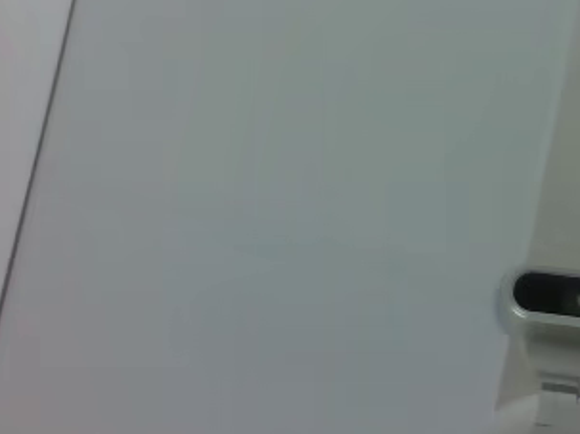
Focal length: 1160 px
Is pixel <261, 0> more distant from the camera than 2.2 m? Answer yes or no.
No.
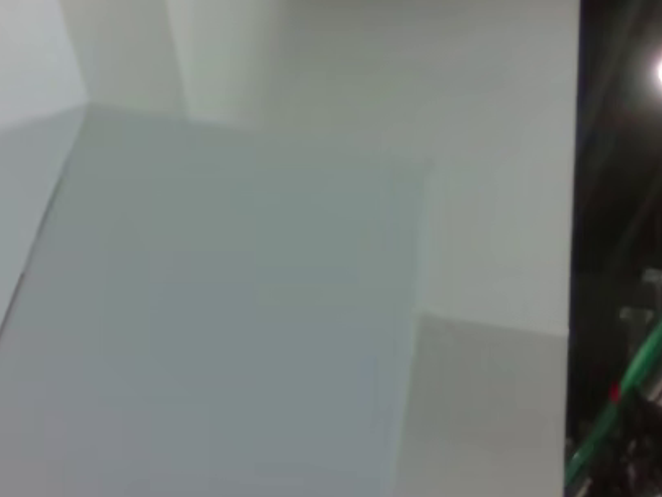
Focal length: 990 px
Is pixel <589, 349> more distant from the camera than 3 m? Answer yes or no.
Yes.
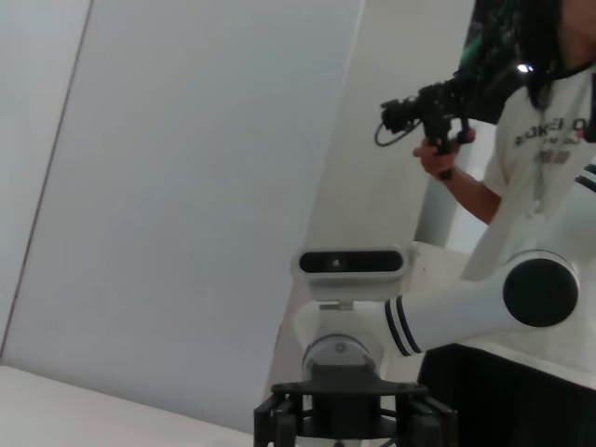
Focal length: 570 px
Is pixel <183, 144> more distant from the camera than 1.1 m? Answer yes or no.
No.
